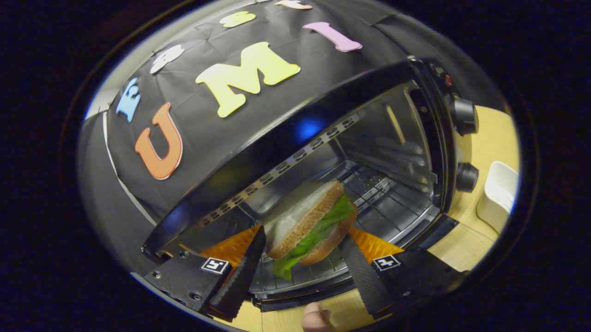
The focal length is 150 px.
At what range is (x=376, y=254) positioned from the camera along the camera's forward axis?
0.066 m

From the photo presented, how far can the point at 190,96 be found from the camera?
0.398m

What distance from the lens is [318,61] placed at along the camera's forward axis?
42.1 cm

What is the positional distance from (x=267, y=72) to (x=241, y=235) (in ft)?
1.826

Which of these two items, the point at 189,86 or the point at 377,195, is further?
the point at 189,86

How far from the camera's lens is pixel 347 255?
90 mm

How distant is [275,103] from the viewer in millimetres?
449

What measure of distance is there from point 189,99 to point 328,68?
0.553 meters

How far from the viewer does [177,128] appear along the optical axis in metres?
0.415

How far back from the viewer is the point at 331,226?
9.5 centimetres

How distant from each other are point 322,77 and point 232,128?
384 mm

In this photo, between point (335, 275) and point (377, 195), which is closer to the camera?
point (335, 275)

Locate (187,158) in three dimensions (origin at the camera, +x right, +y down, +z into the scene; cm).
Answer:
(-40.4, -4.3, 44.4)

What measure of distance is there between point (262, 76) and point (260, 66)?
61 mm

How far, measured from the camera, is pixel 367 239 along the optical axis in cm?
8.9

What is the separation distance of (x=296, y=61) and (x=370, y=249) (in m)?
0.623

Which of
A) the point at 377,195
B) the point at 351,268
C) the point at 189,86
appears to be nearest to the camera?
the point at 351,268

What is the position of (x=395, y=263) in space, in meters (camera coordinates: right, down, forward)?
(0.053, 0.057, 0.049)

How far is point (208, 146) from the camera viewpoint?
450 mm

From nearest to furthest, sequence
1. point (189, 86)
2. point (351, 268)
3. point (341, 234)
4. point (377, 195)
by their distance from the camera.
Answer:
1. point (351, 268)
2. point (341, 234)
3. point (377, 195)
4. point (189, 86)

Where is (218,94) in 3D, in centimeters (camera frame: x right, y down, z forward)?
(-28.0, -30.6, 41.7)

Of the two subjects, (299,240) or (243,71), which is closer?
(299,240)

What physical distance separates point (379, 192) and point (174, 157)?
0.652m
